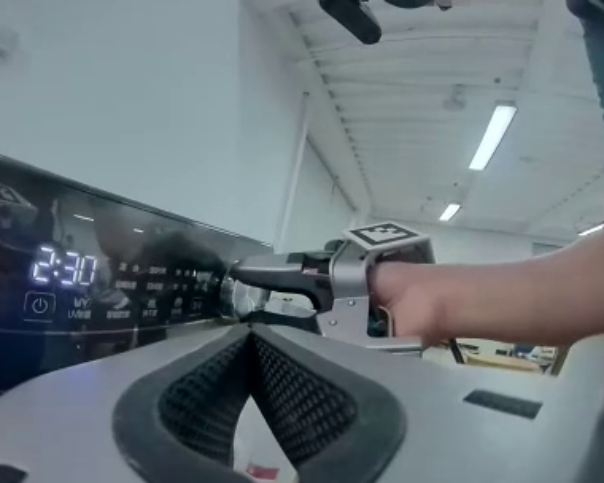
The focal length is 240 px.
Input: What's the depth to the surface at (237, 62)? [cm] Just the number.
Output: 118.7
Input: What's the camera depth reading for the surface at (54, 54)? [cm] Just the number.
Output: 36.4
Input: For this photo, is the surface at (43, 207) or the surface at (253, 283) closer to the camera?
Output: surface at (43, 207)
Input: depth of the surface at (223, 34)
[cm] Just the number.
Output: 102.1
